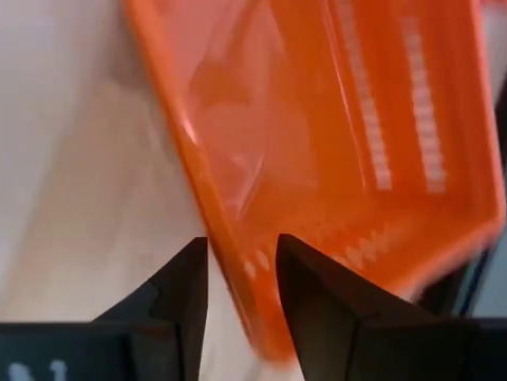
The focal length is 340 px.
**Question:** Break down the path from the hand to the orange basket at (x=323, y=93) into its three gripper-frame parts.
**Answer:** Right: 2.0 inches; up: 1.6 inches; forward: 3.5 inches

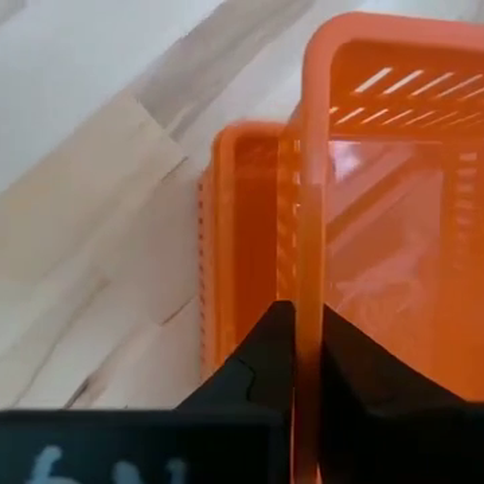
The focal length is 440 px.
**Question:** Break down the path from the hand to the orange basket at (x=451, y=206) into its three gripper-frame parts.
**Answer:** Right: 3.0 inches; up: 0.2 inches; forward: 3.3 inches

